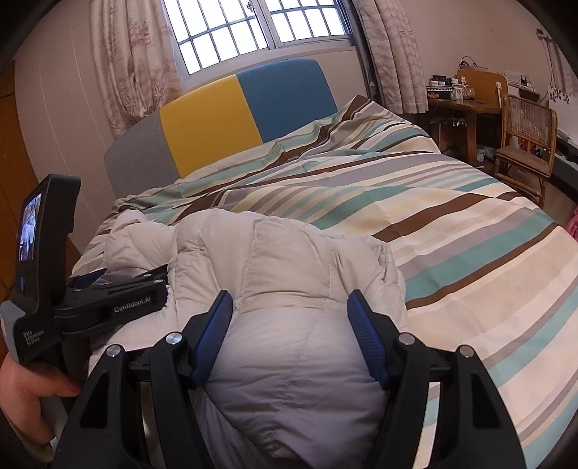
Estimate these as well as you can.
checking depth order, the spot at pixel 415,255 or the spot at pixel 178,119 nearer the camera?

the spot at pixel 415,255

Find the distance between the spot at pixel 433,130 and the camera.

1.043 m

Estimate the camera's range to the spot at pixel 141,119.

0.787 m

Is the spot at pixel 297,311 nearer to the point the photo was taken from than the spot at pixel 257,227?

yes

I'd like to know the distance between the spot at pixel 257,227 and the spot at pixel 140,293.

0.094 m

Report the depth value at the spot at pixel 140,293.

0.121 m

